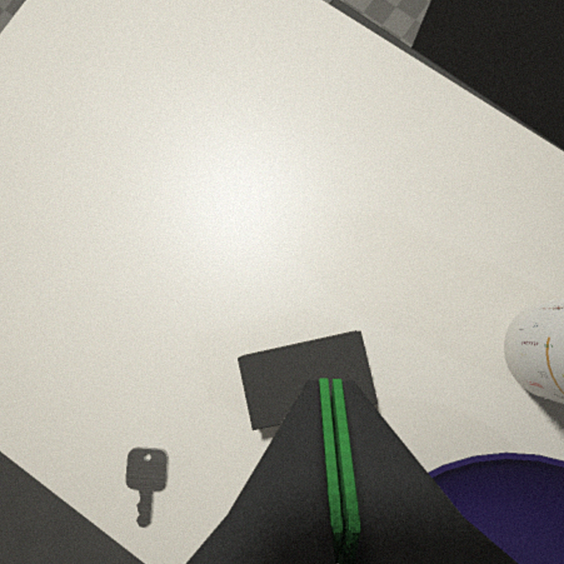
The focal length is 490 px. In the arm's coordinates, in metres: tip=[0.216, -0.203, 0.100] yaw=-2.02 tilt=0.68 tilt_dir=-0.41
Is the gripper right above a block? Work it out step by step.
Block: at (297, 365)
Where the gripper would land, going straight down: (308, 357)
Offset right in the image ≈ -0.005 m
Offset up in the image ≈ -0.005 m
Image right, in the arm's axes = (cos(yaw), sin(yaw)) = (cos(-2.02), sin(-2.02)) = (-0.434, -0.901)
Image up, in the arm's axes = (-sin(yaw), cos(yaw)) = (0.901, -0.434)
Move = offset right × image right + offset up × image up = -0.005 × (-0.434, -0.901) + (-0.005) × (0.901, -0.434) = (-0.002, 0.007) m
New position = tip + move = (0.216, -0.203) + (-0.002, 0.007) = (0.214, -0.196) m
Distance to move = √((-0.002)² + 0.007²) = 0.007 m
Lined up (within 0.02 m)? 0.007 < 0.02, so yes
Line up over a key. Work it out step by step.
Key: at (146, 478)
Where the gripper would land, going straight down: (308, 357)
Offset right in the image ≈ -0.089 m
Offset up in the image ≈ -0.072 m
Image right, in the arm's axes = (cos(yaw), sin(yaw)) = (cos(-2.02), sin(-2.02)) = (-0.434, -0.901)
Image up, in the arm's axes = (-sin(yaw), cos(yaw)) = (0.901, -0.434)
Move = offset right × image right + offset up × image up = -0.089 × (-0.434, -0.901) + (-0.072) × (0.901, -0.434) = (-0.026, 0.111) m
New position = tip + move = (0.216, -0.203) + (-0.026, 0.111) = (0.190, -0.092) m
Distance to move = √((-0.026)² + 0.111²) = 0.114 m
Lined up before moving (within 0.02 m)? 0.114 ≥ 0.02, so no
